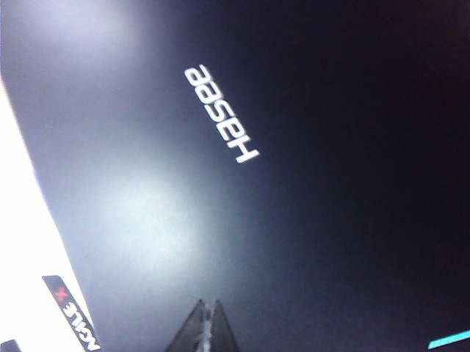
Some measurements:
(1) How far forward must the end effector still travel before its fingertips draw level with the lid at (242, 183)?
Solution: 11.6 centimetres
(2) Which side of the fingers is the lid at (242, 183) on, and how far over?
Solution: 0.9 centimetres to the right
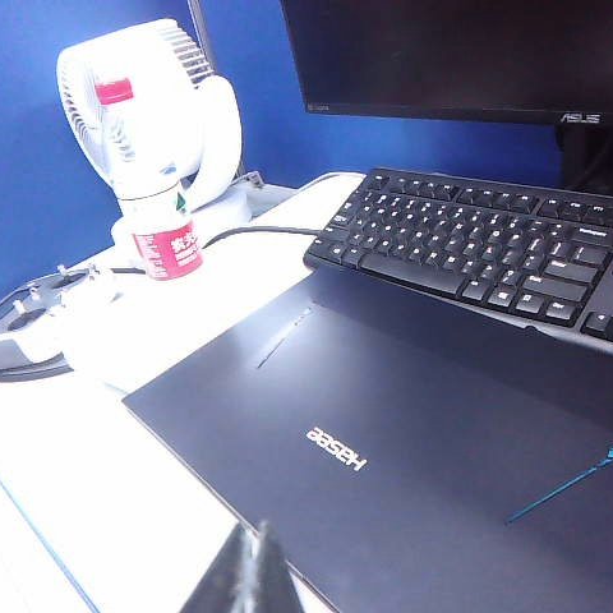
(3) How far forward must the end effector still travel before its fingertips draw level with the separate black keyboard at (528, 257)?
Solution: 37.9 centimetres
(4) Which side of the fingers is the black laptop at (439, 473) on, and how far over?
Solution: 8.3 centimetres to the right
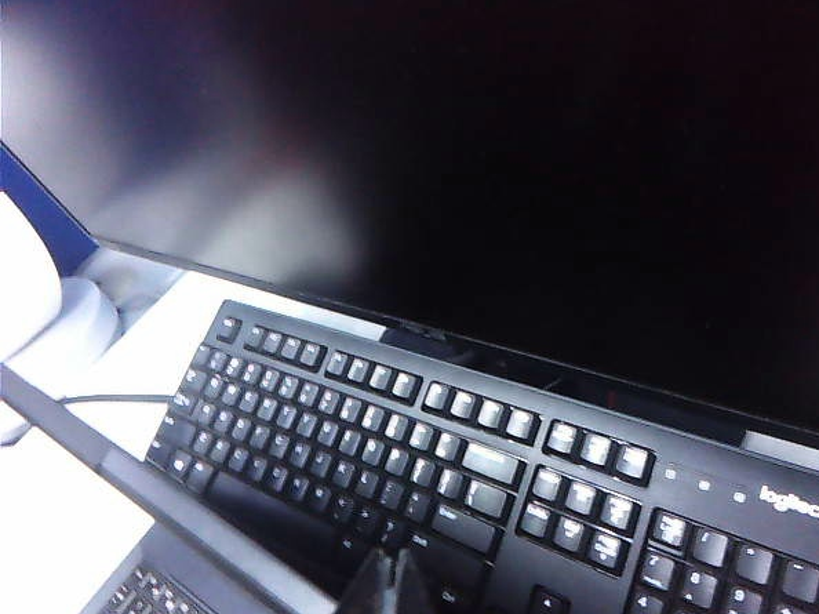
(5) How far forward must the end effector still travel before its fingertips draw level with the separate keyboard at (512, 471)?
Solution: 19.0 centimetres
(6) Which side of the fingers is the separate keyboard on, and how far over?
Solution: 4.0 centimetres to the right
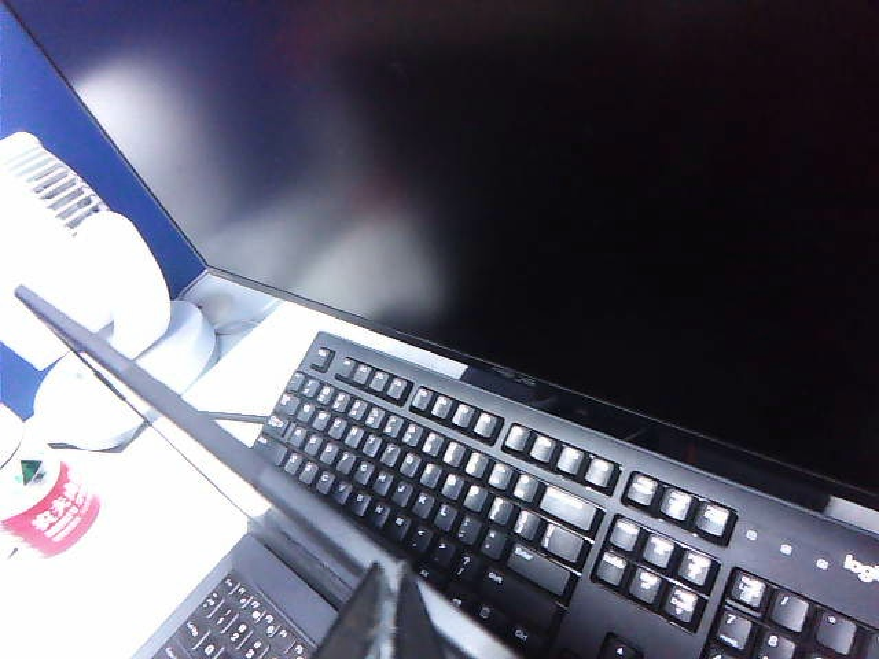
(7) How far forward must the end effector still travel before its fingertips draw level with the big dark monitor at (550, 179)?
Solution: 14.3 centimetres
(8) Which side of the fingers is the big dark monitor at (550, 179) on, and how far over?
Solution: 4.0 centimetres to the right
